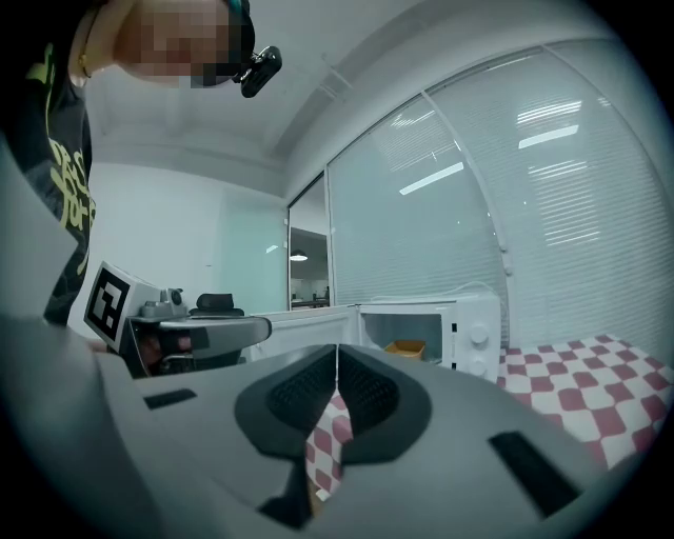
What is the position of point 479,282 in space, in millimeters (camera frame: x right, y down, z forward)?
(599, 71, 527)

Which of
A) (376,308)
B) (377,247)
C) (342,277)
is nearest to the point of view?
(376,308)

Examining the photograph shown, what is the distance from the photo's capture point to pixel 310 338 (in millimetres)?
429

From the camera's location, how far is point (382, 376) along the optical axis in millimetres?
66

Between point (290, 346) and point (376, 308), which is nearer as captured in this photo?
point (290, 346)

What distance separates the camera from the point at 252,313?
1.550 meters

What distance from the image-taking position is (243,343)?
119 millimetres

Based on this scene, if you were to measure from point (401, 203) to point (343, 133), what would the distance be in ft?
3.563

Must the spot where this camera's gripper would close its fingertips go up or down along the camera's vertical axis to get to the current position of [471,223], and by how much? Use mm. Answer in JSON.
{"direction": "up", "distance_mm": 240}

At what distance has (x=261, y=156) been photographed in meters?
2.022

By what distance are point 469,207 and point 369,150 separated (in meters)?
0.864

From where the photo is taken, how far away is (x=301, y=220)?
194.4cm

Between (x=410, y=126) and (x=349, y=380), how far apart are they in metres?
1.305

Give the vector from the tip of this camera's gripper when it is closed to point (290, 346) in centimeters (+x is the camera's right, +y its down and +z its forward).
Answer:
(-11.8, 16.5, 28.2)

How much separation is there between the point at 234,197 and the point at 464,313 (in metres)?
2.263

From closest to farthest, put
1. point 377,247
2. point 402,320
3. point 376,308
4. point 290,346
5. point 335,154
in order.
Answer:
point 290,346 → point 376,308 → point 402,320 → point 377,247 → point 335,154

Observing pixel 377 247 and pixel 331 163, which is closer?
pixel 377 247

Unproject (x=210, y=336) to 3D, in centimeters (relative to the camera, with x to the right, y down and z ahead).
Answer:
(-10.3, 5.8, 10.2)

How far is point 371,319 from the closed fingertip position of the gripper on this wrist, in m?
0.524

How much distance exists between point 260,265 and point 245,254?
0.693ft

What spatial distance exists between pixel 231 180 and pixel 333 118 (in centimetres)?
147.6

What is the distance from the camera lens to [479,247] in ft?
1.758

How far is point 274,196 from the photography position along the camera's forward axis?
2013 millimetres

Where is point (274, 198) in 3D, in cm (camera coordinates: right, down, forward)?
(-85.9, -93.2, 200.6)

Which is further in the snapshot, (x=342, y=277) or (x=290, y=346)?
(x=342, y=277)

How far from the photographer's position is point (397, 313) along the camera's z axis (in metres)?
0.441

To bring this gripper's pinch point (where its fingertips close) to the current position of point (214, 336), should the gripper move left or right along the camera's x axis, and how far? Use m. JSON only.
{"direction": "left", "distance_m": 0.093}
